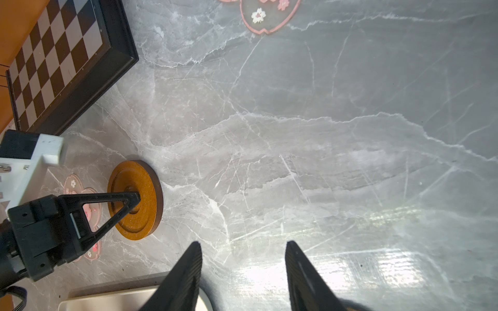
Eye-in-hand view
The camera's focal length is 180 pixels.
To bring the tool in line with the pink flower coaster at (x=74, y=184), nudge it left.
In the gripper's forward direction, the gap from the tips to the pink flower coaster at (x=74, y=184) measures 21.1 centimetres.
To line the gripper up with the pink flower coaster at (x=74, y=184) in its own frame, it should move 31.7 centimetres to the left and 11.5 centimetres down.
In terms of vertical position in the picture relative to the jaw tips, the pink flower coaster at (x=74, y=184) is further up.
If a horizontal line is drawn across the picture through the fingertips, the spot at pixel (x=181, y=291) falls below it.
